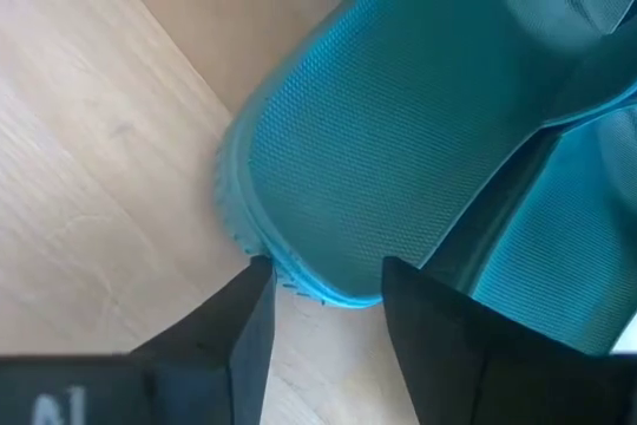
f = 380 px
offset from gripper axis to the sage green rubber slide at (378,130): Right 19 mm, then up 34 mm
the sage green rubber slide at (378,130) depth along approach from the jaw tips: 49 mm
